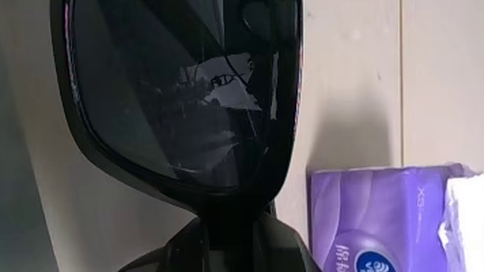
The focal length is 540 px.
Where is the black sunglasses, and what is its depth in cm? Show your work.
Pixel: (178, 42)
Edges: (53, 48), (299, 48)
Size in pixels = 299 - 53 = 246 px
True size ≈ 5.2 cm
Distance = focal length · true size / size in pixels = 540 · 5.2 / 246 = 11.4 cm
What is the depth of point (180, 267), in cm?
10.6
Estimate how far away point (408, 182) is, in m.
0.276
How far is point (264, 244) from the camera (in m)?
0.110
